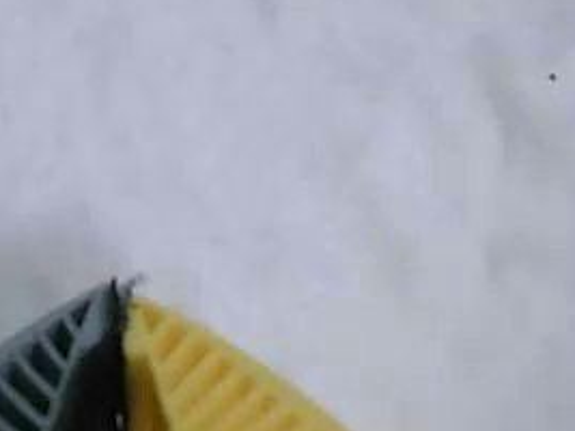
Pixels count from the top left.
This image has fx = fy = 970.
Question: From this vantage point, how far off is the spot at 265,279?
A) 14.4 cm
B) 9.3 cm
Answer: A) 14.4 cm

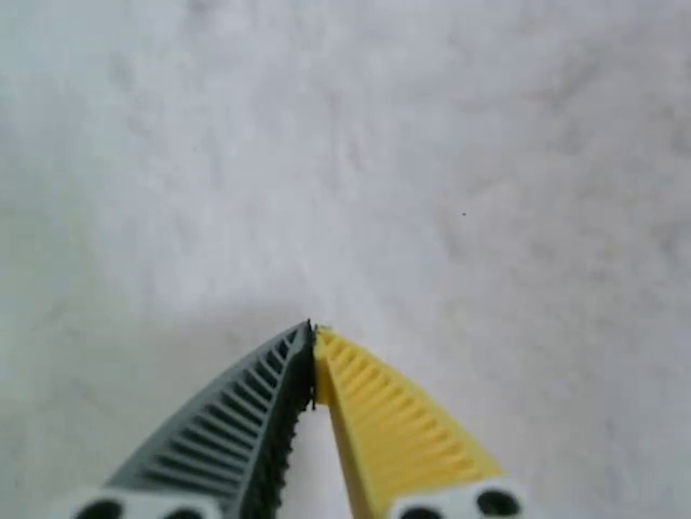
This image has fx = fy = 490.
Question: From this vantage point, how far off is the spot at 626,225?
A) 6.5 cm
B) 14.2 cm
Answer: B) 14.2 cm

